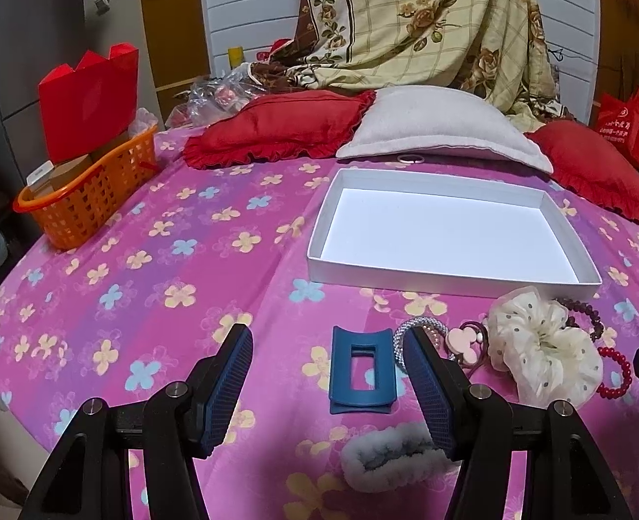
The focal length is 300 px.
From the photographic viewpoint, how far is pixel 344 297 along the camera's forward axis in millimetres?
296

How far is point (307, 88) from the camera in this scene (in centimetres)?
86.8

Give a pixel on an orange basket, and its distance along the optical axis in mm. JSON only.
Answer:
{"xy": [83, 197], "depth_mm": 374}

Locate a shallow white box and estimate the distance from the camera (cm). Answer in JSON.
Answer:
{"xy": [448, 277], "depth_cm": 26.6}

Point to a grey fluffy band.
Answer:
(390, 454)

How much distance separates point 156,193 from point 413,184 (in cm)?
45.8

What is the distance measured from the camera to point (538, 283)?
9.61 inches

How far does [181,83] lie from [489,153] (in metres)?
1.342

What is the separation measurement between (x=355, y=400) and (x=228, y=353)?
0.431 feet

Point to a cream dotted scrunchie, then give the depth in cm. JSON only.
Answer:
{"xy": [544, 346], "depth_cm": 19.5}

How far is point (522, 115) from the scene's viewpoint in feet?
2.825

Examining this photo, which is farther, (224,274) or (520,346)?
(224,274)

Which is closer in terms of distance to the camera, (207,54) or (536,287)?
(536,287)

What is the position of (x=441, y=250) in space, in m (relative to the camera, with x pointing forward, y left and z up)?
(0.335, -0.143, 0.012)

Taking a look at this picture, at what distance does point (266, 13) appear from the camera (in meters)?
0.926

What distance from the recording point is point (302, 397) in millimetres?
220

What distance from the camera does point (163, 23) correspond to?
3.075 feet

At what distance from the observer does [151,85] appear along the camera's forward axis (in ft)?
3.795

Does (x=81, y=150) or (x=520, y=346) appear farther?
(x=81, y=150)

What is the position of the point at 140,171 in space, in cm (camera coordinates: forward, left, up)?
(50.4, 35.3, 17.2)

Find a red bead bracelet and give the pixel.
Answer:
(618, 376)

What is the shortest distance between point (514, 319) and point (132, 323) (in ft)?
1.234
